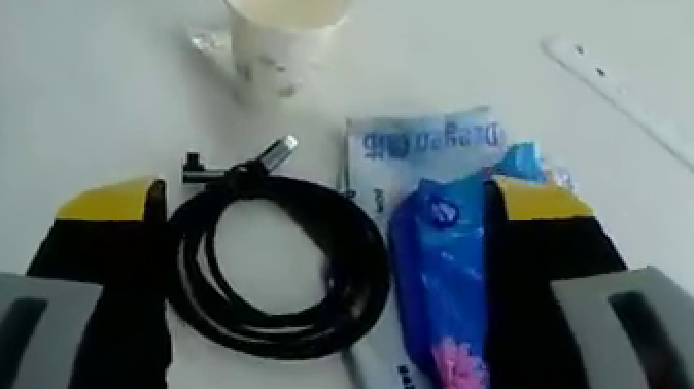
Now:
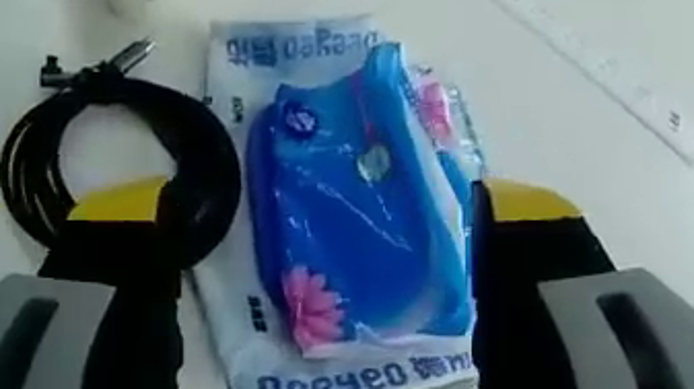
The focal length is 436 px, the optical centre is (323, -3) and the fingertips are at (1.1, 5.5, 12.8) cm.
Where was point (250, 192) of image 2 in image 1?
[396, 275]
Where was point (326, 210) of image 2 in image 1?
[470, 290]
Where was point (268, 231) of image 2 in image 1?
[416, 309]
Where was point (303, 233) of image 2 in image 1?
[449, 310]
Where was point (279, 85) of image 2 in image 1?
[419, 179]
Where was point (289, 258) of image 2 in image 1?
[437, 331]
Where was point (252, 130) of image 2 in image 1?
[393, 219]
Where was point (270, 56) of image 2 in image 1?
[403, 149]
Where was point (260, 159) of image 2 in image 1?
[405, 246]
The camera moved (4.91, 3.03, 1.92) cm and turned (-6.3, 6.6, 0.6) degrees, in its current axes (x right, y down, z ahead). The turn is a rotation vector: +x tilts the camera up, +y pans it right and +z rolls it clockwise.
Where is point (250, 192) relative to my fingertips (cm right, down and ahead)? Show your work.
Match in image 1: (396, 275)
Lens distortion: too large to triangulate
Depth ≈ 18.3 cm
Right of the camera ≈ -3.4 cm
Down from the camera ≈ 8.9 cm
Offset = (right, down, depth) - fingertips = (-3.4, 8.9, 18.3) - (1.1, 5.5, 12.8) = (-4.5, 3.4, 5.5) cm
Between the fingers? no
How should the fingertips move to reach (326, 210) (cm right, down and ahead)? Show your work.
Match in image 1: (470, 290)
Lens distortion: too large to triangulate
Depth ≈ 16.4 cm
Right of the camera ≈ 0.1 cm
Down from the camera ≈ 8.8 cm
Offset = (right, down, depth) - fingertips = (0.1, 8.8, 16.4) - (1.1, 5.5, 12.8) = (-1.0, 3.3, 3.6) cm
Between the fingers? no
